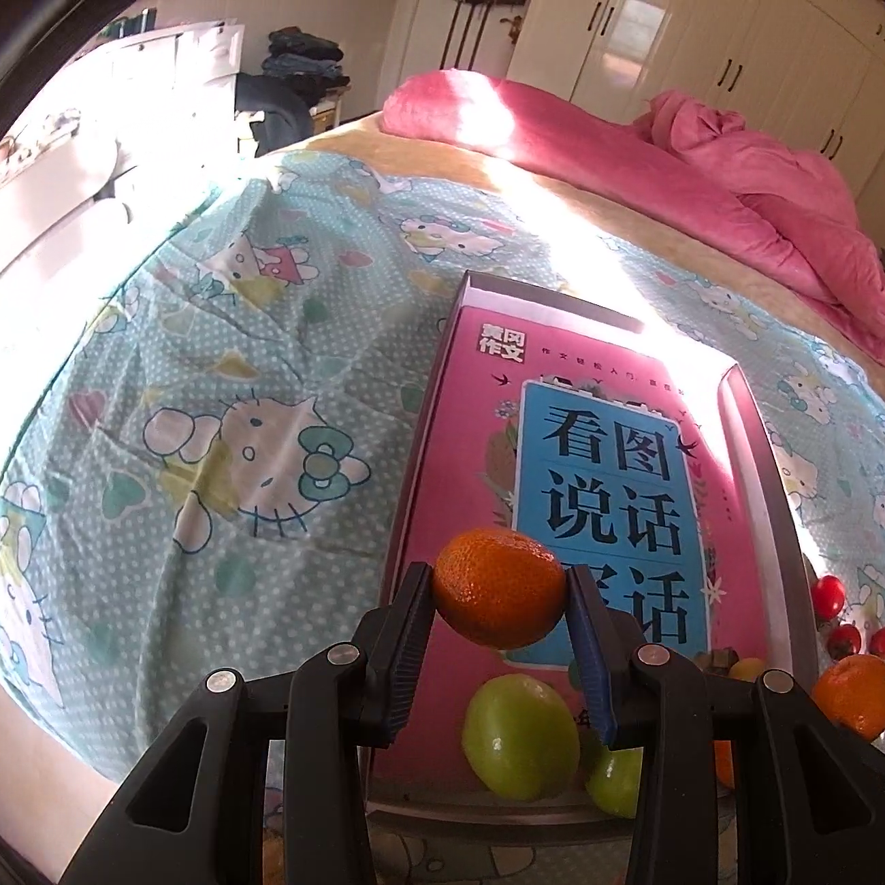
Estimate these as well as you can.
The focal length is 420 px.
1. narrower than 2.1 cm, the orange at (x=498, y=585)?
no
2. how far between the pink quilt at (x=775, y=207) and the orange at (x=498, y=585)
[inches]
Estimated: 37.3 in.
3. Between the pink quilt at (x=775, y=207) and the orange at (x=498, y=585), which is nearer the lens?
The orange is closer.
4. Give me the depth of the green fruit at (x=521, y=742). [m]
Maybe 0.115 m.
